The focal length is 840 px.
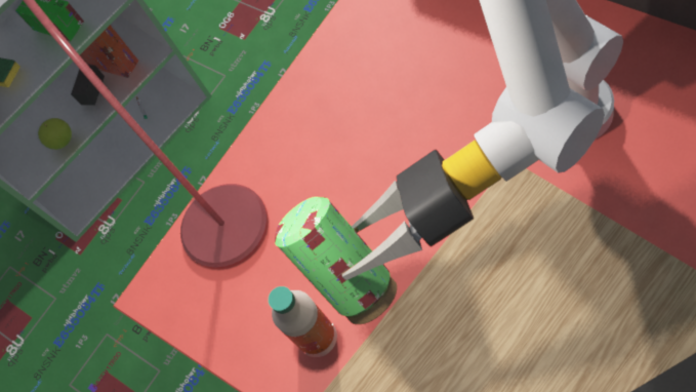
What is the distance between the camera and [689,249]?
1052 mm

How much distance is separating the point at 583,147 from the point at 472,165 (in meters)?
0.12

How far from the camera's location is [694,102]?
1139 millimetres

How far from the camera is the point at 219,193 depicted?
1.24 m

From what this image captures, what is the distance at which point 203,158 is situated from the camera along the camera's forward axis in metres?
2.36

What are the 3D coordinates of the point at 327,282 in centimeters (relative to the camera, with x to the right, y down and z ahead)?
(-2.2, 9.1, 88.4)

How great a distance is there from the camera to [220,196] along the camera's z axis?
48.72 inches

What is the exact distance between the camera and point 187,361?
82.57 inches

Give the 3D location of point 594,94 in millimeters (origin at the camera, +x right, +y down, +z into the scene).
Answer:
(324, -133, 1095)

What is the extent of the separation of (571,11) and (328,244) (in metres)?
0.36

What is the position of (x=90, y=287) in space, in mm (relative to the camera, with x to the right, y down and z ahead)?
(-688, 245, 2260)

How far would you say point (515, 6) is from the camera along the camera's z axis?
75.5 cm

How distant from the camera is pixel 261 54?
246.9 centimetres

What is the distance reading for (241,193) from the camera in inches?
48.47
